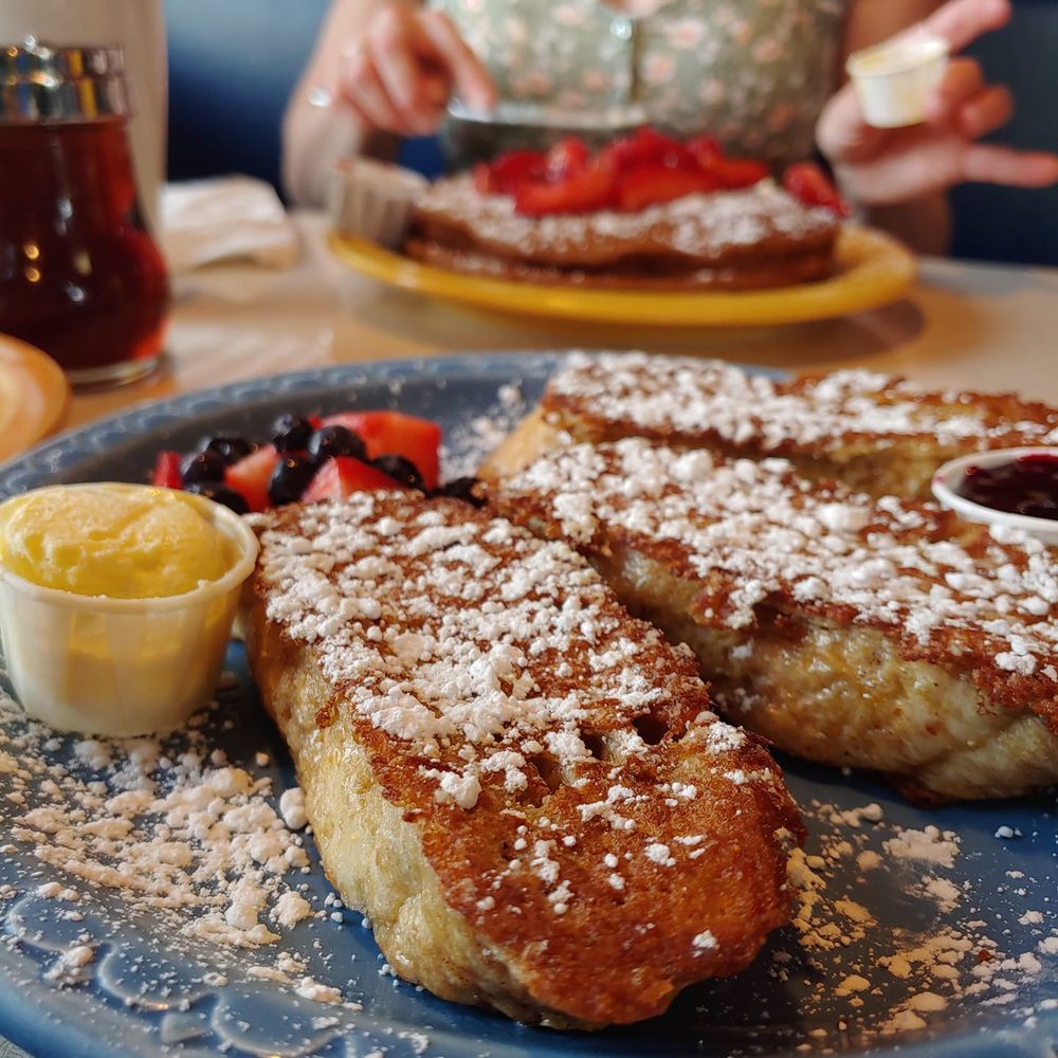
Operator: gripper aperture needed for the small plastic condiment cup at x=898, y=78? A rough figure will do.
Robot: Around 2 inches, I'd say.
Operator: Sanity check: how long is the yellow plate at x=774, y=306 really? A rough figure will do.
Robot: It measures roughly 10 inches.
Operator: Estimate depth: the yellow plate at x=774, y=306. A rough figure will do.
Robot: It's roughly 27 inches from the lens.
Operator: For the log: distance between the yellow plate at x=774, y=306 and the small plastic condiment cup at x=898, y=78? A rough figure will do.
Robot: About 7 inches, straight-line.
